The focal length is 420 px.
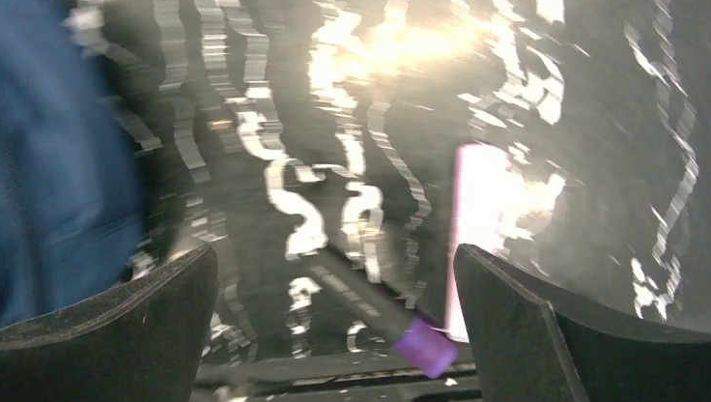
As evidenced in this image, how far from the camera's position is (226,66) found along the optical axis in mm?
251

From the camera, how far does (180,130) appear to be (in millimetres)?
262

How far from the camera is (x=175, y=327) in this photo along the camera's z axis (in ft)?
0.35

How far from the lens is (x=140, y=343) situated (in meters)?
0.09

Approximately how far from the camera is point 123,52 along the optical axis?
0.841 feet

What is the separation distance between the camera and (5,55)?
195 mm

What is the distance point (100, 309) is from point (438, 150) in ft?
0.65

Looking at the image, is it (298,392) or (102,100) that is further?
(298,392)

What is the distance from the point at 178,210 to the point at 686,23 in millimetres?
312

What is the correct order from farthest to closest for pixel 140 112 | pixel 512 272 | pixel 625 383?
pixel 140 112, pixel 512 272, pixel 625 383

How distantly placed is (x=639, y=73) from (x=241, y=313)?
27.8cm

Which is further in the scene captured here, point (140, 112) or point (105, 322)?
point (140, 112)

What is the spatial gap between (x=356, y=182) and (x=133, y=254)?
0.15 metres

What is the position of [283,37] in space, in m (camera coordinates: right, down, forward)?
(-0.043, -0.097, 0.245)

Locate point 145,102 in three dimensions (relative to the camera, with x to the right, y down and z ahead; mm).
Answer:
(-134, -62, 261)

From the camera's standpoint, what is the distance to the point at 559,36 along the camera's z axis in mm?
230

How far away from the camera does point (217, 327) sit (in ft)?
0.94

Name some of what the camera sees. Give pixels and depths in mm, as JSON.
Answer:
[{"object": "purple cap", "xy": [422, 342], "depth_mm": 254}, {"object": "pink marker", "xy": [476, 214], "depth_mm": 252}]
